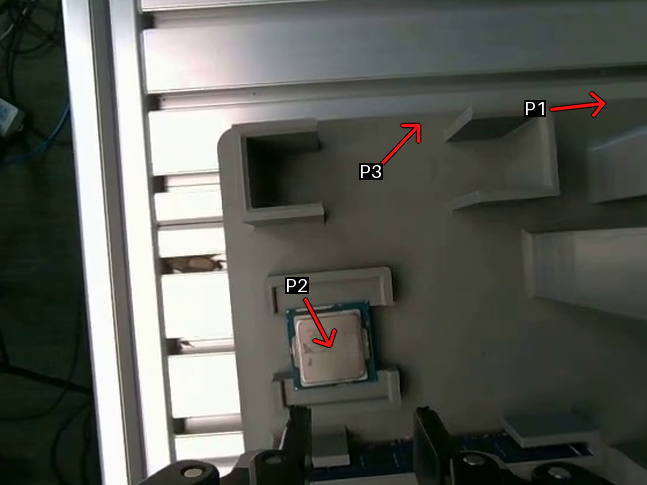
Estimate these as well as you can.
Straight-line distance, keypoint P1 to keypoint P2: 17.5 centimeters.
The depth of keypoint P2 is 20.4 centimeters.
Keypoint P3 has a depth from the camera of 21.7 centimeters.
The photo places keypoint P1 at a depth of 21.8 centimeters.
